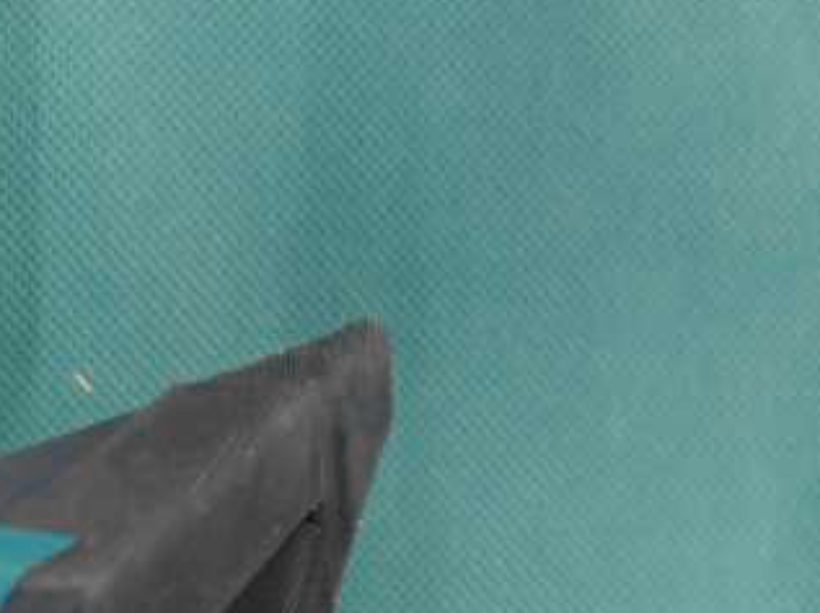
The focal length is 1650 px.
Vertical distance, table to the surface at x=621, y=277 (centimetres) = 0
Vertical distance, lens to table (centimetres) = 22
